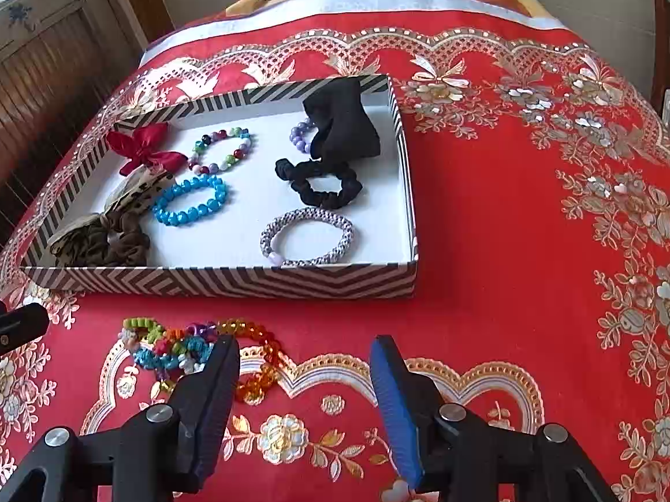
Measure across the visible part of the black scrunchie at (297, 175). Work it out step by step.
Actual size ~ 5.3 cm
Edges: (290, 183), (362, 186)
Size in pixels = sqrt((362 - 290)**2 + (186 - 183)**2) = 72 px
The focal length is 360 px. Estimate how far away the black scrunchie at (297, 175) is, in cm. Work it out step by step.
Depth = focal length * actual size / size in pixels = 360 * 5.3 / 72 = 26.5 cm
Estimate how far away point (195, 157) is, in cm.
33.3
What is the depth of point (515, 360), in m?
0.17
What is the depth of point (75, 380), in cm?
21.8
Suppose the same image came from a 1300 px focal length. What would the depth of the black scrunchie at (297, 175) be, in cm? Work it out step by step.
Depth = focal length * actual size / size in pixels = 1300 * 5.3 / 72 = 95.7 cm
